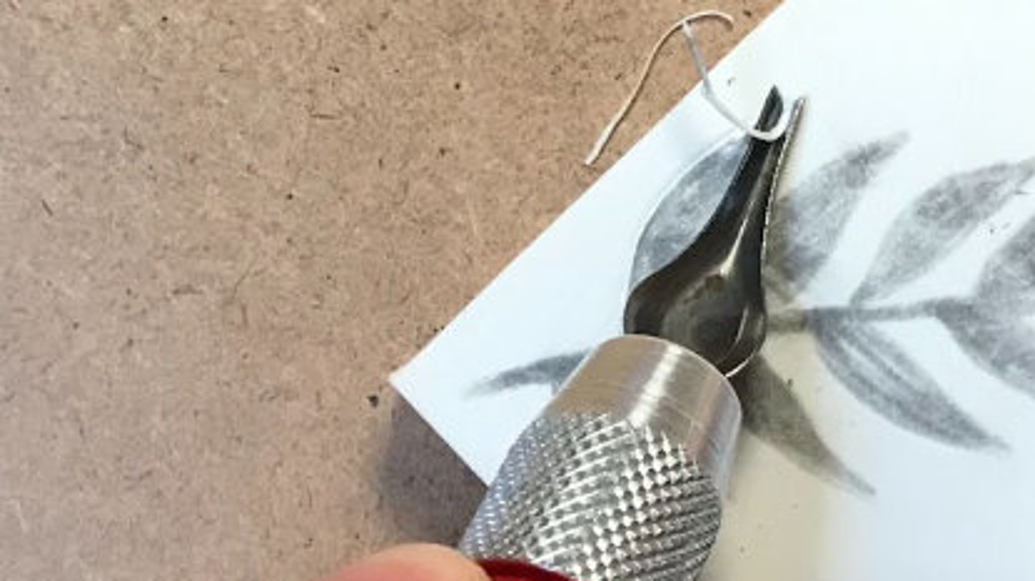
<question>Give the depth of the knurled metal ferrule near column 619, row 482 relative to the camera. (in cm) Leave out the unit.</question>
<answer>17.8</answer>
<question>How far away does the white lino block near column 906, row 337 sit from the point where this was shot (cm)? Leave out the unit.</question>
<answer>21.0</answer>
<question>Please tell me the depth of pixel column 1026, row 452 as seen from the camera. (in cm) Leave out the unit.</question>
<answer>20.9</answer>
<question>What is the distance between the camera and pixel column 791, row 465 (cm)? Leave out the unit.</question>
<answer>21.0</answer>
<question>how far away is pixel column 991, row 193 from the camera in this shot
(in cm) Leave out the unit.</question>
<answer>20.9</answer>
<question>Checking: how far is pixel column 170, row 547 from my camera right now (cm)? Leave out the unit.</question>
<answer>21.1</answer>
